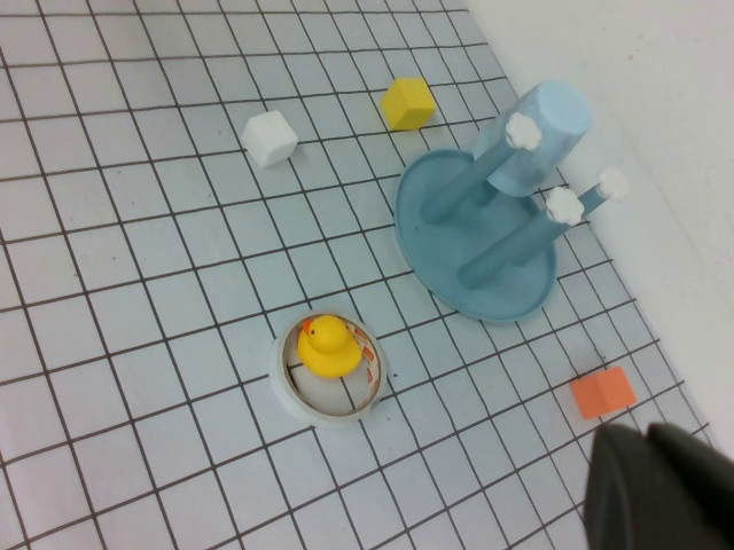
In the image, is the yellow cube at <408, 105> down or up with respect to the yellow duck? up
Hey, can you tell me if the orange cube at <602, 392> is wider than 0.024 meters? Yes.
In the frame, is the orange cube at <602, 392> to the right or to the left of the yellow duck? right
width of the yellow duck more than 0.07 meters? No.
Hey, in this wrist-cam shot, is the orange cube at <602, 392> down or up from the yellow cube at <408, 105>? down
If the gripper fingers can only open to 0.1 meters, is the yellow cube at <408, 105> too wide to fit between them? No.
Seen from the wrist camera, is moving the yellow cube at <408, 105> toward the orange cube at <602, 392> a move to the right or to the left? right
